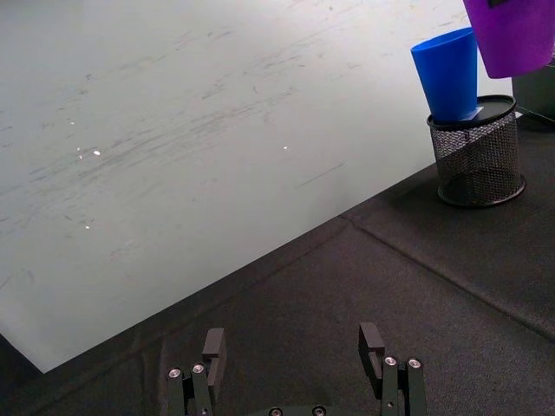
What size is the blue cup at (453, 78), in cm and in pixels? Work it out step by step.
Actual size ≈ 9.6 cm
Endpoints: (440, 35), (466, 118)
Size in the image = √((466 − 440)² + (118 − 35)²) = 87 px
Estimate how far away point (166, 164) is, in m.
0.634
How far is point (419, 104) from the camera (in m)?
0.760
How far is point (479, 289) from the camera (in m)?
0.278
